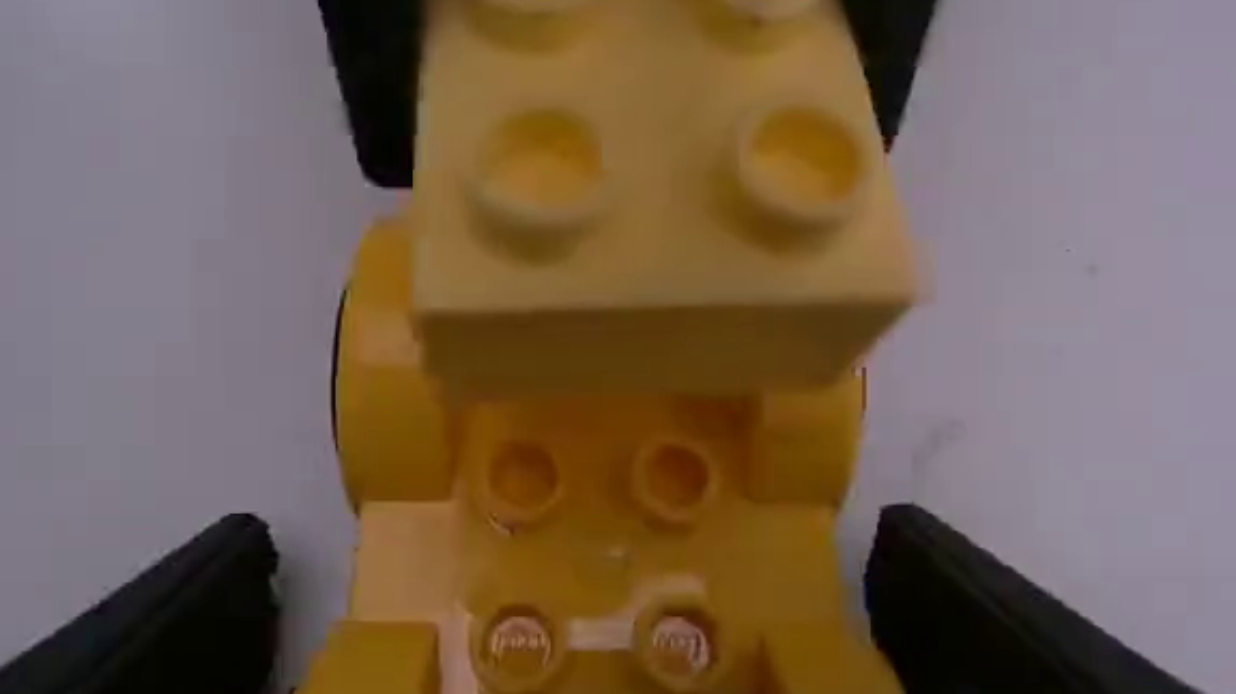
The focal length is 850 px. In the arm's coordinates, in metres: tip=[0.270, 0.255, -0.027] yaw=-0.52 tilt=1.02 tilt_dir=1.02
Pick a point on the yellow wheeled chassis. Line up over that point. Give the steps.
Yellow wheeled chassis: pixel (598, 551)
Where the gripper would land: (576, 557)
Gap right in the image ≈ 0.002 m
Gap up in the image ≈ -0.002 m
Image right, in the arm's axes = (cos(yaw), sin(yaw)) = (cos(-0.52), sin(-0.52)) = (0.868, -0.497)
Image up, in the arm's axes = (-sin(yaw), cos(yaw)) = (0.497, 0.868)
Move = gap right * image right + gap up * image up = 0.002 * (0.868, -0.497) + (-0.002) * (0.497, 0.868) = (0.001, -0.003) m
New position = tip + move = (0.270, 0.255) + (0.001, -0.003) = (0.271, 0.252) m
Distance to move = sqrt(0.001^2 + (-0.003)^2) = 0.003 m
Already lined up (within 0.02 m)? 0.003 < 0.02, so yes
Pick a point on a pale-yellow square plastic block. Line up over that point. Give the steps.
Pale-yellow square plastic block: pixel (656, 241)
Where the gripper would land: (576, 557)
Gap right in the image ≈ 0.003 m
Gap up in the image ≈ 0.006 m
Image right, in the arm's axes = (cos(yaw), sin(yaw)) = (cos(-0.52), sin(-0.52)) = (0.868, -0.497)
Image up, in the arm's axes = (-sin(yaw), cos(yaw)) = (0.497, 0.868)
Move = gap right * image right + gap up * image up = 0.003 * (0.868, -0.497) + 0.006 * (0.497, 0.868) = (0.006, 0.004) m
New position = tip + move = (0.270, 0.255) + (0.006, 0.004) = (0.276, 0.259) m
Distance to move = sqrt(0.006^2 + 0.004^2) = 0.007 m
Already lined up (within 0.02 m)? 0.007 < 0.02, so yes
